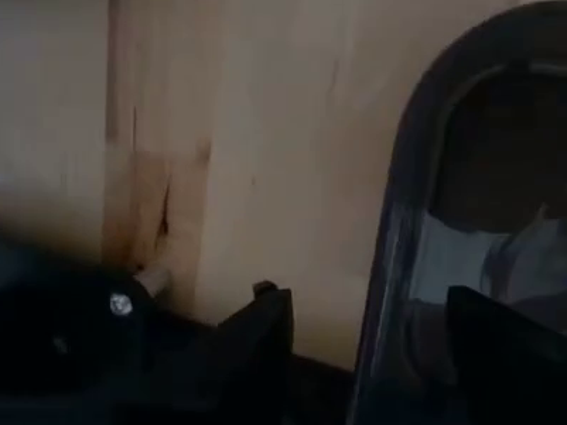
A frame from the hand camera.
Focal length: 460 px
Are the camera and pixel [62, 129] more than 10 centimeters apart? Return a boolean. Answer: True
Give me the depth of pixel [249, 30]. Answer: ~17.5 centimeters.
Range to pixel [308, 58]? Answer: ~17.2 centimeters.
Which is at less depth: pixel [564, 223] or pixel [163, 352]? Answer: Pixel [564, 223].
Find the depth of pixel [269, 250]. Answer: ~20.0 centimeters.
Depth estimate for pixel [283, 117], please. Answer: ~18.1 centimeters.
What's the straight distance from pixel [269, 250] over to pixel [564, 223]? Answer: ~11.7 centimeters.
